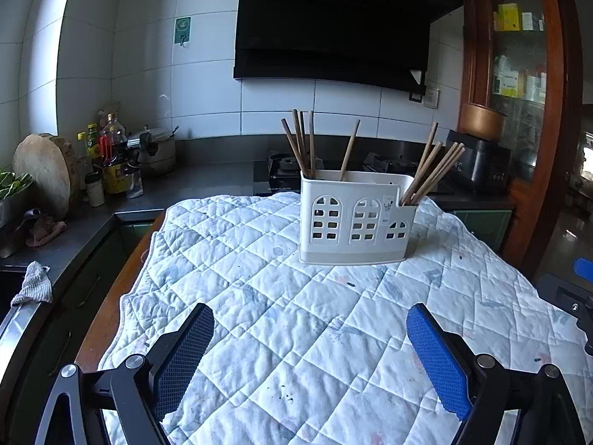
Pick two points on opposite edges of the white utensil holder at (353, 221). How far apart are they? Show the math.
Physical span ≈ 15.7 cm
Edges: (357, 264), (359, 172)
Apparent span = √((359 − 357)² + (264 − 172)²) = 92 px
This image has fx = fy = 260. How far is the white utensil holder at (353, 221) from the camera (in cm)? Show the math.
Distance = focal length × physical span / apparent span = 260 × 15.7 / 92 = 44.4 cm
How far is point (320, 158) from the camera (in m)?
1.212
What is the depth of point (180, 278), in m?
0.384
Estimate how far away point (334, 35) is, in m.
0.884
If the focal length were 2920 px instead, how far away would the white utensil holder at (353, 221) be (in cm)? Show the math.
Distance = focal length × physical span / apparent span = 2920 × 15.7 / 92 = 498.3 cm
